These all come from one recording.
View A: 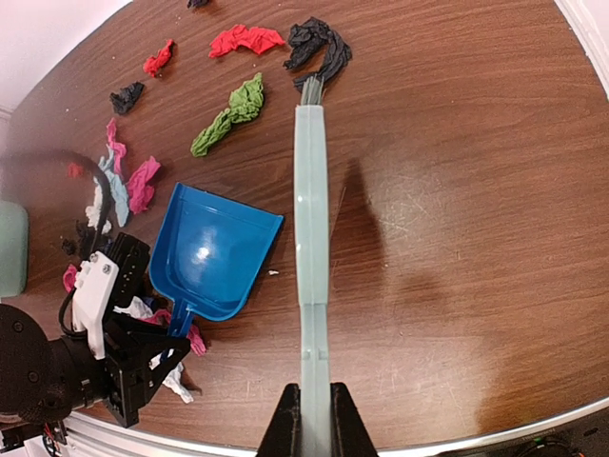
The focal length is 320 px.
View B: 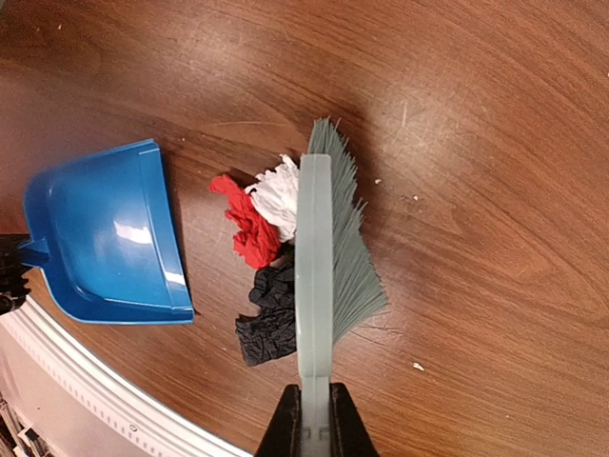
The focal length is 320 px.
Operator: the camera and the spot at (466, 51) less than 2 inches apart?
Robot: no
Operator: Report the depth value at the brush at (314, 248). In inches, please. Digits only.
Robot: 3.3
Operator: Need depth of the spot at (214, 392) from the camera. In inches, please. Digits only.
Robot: 9.3
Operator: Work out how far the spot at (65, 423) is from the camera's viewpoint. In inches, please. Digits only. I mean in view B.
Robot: 13.8
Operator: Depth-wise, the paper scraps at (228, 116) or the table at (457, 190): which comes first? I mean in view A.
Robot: table
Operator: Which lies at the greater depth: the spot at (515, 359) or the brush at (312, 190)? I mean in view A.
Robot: spot at (515, 359)
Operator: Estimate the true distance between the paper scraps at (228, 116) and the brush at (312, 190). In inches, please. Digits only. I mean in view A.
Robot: 9.6
